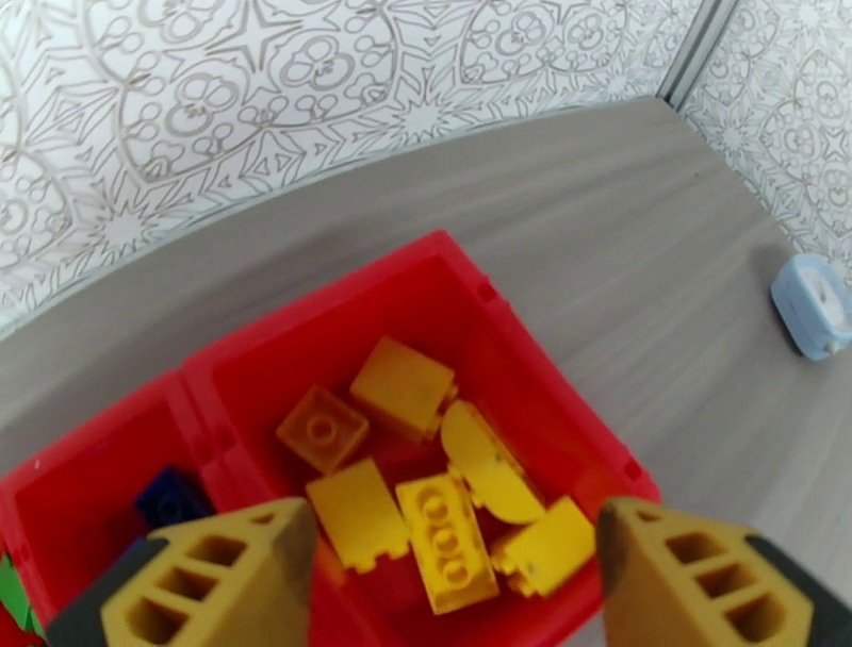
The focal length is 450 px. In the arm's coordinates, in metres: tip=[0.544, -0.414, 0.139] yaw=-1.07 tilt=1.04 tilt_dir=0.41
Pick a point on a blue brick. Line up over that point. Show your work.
Blue brick: at (169, 501)
Going straight down, the gripper lands at: (413, 541)
Gap right in the picture ~ -0.115 m
Gap up in the picture ~ 0.002 m
Picture right, in the arm's axes = (cos(yaw), sin(yaw)) = (cos(-1.07), sin(-1.07)) = (0.480, -0.877)
Picture up, in the arm's axes = (-sin(yaw), cos(yaw)) = (0.877, 0.480)
Move = gap right * picture right + gap up * picture up = -0.115 * (0.480, -0.877) + 0.002 * (0.877, 0.480) = (-0.053, 0.102) m
Target = tip + move = (0.544, -0.414) + (-0.053, 0.102) = (0.491, -0.312) m
Length of the move = sqrt((-0.053)**2 + 0.102**2) = 0.115 m
Lined up to begin with (within 0.02 m)? 0.115 >= 0.02, so no
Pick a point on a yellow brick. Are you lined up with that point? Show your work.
Yellow brick: at (451, 553)
Going straight down, the gripper lands at: (413, 541)
Gap right in the picture ~ 0.016 m
Gap up in the picture ~ -0.006 m
Picture right, in the arm's axes = (cos(yaw), sin(yaw)) = (cos(-1.07), sin(-1.07)) = (0.480, -0.877)
Picture up, in the arm's axes = (-sin(yaw), cos(yaw)) = (0.877, 0.480)
Move = gap right * picture right + gap up * picture up = 0.016 * (0.480, -0.877) + (-0.006) * (0.877, 0.480) = (0.002, -0.017) m
Target = tip + move = (0.544, -0.414) + (0.002, -0.017) = (0.546, -0.431) m
Length of the move = sqrt(0.002**2 + (-0.017)**2) = 0.017 m
Lined up (within 0.02 m)? 0.017 < 0.02, so yes
